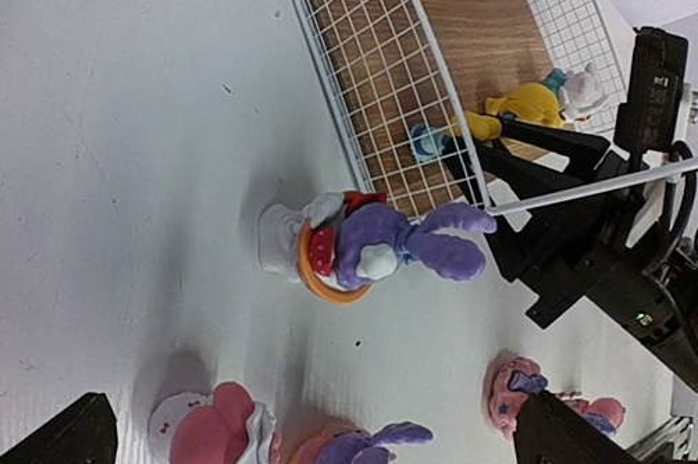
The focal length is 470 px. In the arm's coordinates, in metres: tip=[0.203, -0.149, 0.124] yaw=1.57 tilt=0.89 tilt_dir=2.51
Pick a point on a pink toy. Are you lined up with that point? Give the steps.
Pink toy: pixel (224, 441)
Where the gripper would land if lowered straight down: (150, 356)
Error right in the picture ~ 0.012 m
Error up in the picture ~ -0.025 m
Picture right, in the arm's axes = (cos(yaw), sin(yaw)) = (cos(1.57), sin(1.57)) = (0.001, 1.000)
Picture up, in the arm's axes = (-sin(yaw), cos(yaw)) = (-1.000, 0.001)
Move = error right * picture right + error up * picture up = 0.012 * (0.001, 1.000) + (-0.025) * (-1.000, 0.001) = (0.025, 0.012) m
Goal = tip + move = (0.203, -0.149) + (0.025, 0.012) = (0.228, -0.137) m
Distance to move = sqrt(0.025**2 + 0.012**2) = 0.028 m
Lined up (within 0.02 m)? 0.028 >= 0.02, so no
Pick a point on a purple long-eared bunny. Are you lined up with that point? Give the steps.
Purple long-eared bunny: pixel (378, 225)
Where the gripper would land if lowered straight down: (150, 356)
Error right in the picture ~ 0.066 m
Error up in the picture ~ 0.057 m
Picture right, in the arm's axes = (cos(yaw), sin(yaw)) = (cos(1.57), sin(1.57)) = (0.001, 1.000)
Picture up, in the arm's axes = (-sin(yaw), cos(yaw)) = (-1.000, 0.001)
Move = error right * picture right + error up * picture up = 0.066 * (0.001, 1.000) + 0.057 * (-1.000, 0.001) = (-0.057, 0.066) m
Goal = tip + move = (0.203, -0.149) + (-0.057, 0.066) = (0.146, -0.083) m
Distance to move = sqrt((-0.057)**2 + 0.066**2) = 0.087 m
Lined up (within 0.02 m)? 0.087 >= 0.02, so no
